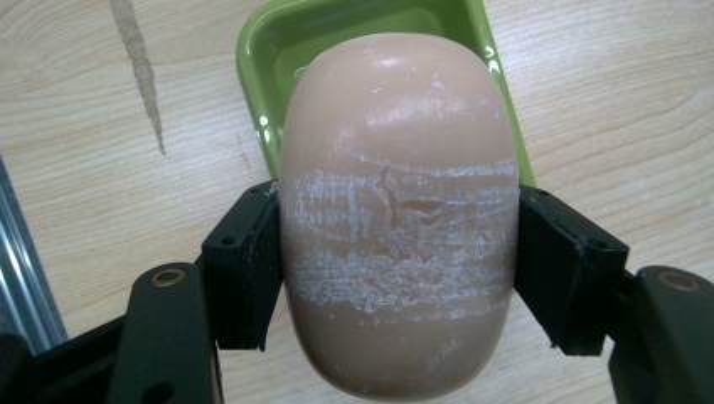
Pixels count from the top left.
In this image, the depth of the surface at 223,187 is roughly seventeen centimetres.
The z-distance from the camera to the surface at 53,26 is sixteen centimetres.
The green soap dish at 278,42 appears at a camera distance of fourteen centimetres.
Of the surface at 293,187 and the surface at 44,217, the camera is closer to the surface at 293,187.
